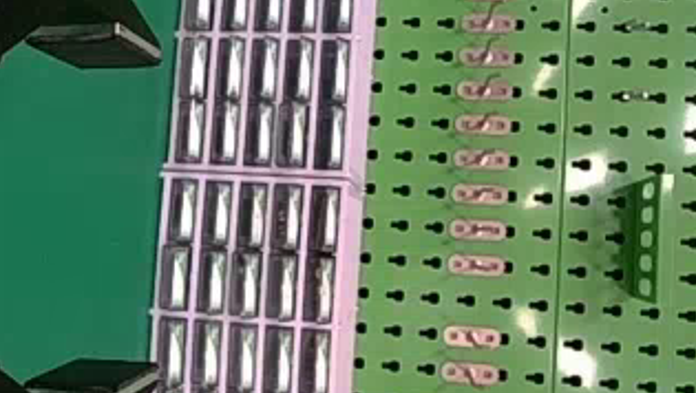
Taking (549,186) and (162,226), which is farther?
(549,186)

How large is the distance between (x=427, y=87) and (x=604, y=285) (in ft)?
1.216

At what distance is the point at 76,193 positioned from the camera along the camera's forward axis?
0.439 metres

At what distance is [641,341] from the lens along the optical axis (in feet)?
1.997

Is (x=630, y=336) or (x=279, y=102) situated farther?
(x=630, y=336)

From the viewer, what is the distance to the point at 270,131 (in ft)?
1.820

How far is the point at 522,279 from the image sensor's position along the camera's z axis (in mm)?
642

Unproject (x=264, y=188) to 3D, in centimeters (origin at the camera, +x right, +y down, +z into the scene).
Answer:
(-9.3, -0.8, 54.5)

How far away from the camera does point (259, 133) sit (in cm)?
55.4

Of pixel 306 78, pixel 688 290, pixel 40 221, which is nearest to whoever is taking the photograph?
pixel 40 221

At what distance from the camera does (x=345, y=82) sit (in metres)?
0.550

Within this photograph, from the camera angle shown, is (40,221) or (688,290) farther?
(688,290)

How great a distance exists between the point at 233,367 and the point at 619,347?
1.662 ft

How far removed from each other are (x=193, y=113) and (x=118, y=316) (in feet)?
0.783

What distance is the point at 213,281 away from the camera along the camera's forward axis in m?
0.545

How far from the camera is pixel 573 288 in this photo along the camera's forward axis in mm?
630

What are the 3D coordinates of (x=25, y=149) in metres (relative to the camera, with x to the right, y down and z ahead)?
(-0.249, -0.036, 0.384)

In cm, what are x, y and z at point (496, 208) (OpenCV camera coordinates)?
(20.8, 1.7, 65.7)

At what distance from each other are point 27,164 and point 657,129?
72.9 cm

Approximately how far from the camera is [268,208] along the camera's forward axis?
1.785 ft

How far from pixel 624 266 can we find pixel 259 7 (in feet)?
1.883

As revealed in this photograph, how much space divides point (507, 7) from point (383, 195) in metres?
0.326

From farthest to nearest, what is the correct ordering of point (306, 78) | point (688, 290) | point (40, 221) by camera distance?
1. point (688, 290)
2. point (306, 78)
3. point (40, 221)
